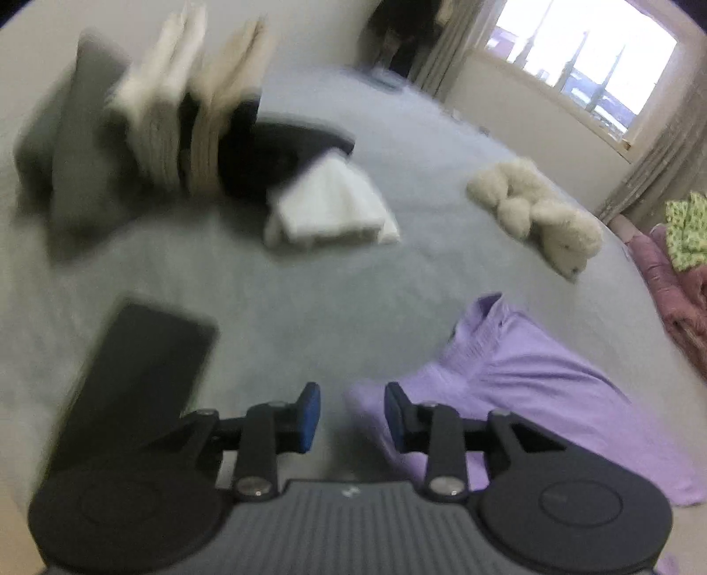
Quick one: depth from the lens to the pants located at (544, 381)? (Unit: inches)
11.5

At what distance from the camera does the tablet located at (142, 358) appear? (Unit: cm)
17.1

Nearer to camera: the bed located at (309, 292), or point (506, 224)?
bed located at (309, 292)

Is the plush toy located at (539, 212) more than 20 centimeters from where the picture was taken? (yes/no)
yes

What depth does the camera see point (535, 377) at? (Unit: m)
0.292

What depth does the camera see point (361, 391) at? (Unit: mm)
209

